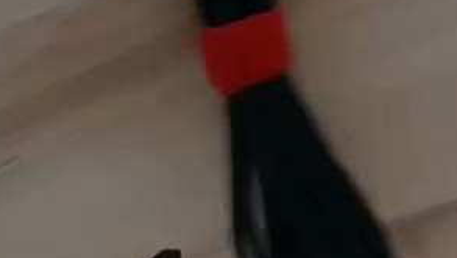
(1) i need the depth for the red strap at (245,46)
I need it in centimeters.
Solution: 12.3cm
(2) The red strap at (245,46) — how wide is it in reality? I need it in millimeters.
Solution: 21mm
